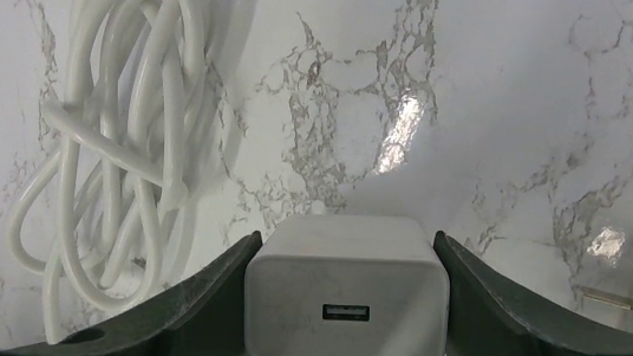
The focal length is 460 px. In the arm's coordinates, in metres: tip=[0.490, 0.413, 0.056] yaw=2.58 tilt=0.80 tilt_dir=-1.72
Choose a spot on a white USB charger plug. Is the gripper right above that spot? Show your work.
White USB charger plug: at (346, 293)
Spot straight below the gripper: (347, 246)
Error right in the image ≈ 0.011 m
Error up in the image ≈ -0.005 m
Image right, in the arm's axes = (cos(yaw), sin(yaw)) = (cos(2.58), sin(2.58)) = (-0.846, 0.533)
Image up, in the arm's axes = (-sin(yaw), cos(yaw)) = (-0.533, -0.846)
Move = error right · image right + error up · image up = 0.011 · (-0.846, 0.533) + (-0.005) · (-0.533, -0.846) = (-0.007, 0.010) m
New position = tip + move = (0.490, 0.413) + (-0.007, 0.010) = (0.483, 0.423) m
Length of the move = √((-0.007)² + 0.010²) = 0.012 m
Lined up (within 0.02 m)? 0.012 < 0.02, so yes
